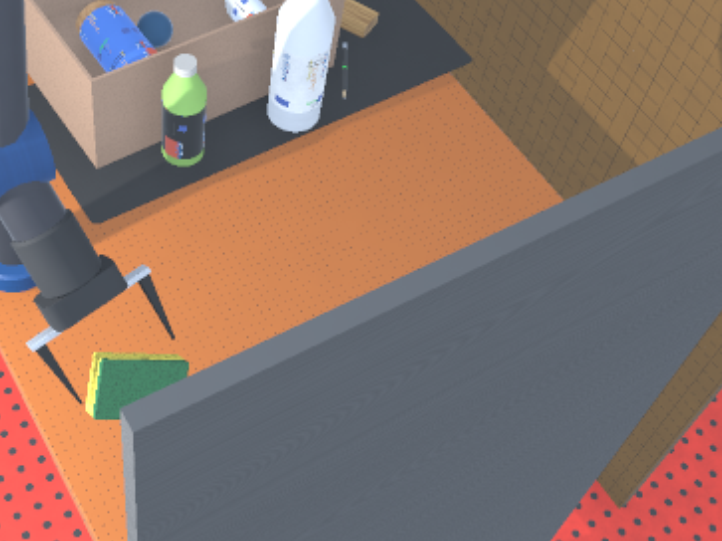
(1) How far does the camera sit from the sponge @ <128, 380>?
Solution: 1.03 meters.
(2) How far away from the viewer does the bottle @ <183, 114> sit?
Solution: 1.43 meters.
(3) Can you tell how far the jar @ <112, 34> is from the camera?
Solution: 1.53 meters.
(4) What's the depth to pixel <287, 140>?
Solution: 1.57 meters.
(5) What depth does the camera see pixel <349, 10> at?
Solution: 1.70 meters.
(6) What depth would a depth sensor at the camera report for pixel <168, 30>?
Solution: 1.60 meters.
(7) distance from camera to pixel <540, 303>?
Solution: 1.00 meters.
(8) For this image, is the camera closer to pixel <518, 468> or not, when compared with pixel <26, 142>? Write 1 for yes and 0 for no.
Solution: 0
